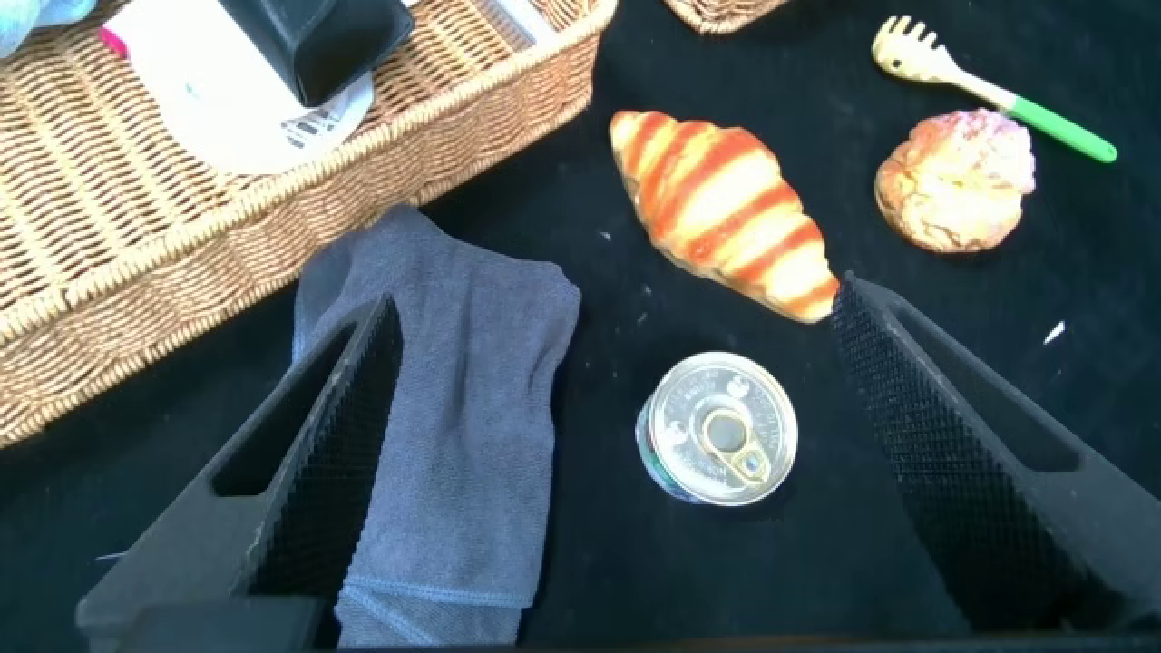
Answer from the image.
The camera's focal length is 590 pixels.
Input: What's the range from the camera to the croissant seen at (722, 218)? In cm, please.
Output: 29.0 cm
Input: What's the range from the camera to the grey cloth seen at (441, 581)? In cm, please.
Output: 23.8 cm
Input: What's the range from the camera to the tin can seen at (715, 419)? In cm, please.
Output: 25.5 cm
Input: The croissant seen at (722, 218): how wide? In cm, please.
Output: 7.2 cm
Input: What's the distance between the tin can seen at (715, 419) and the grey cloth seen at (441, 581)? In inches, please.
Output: 5.2 in
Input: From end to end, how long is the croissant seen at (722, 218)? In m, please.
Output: 0.122 m
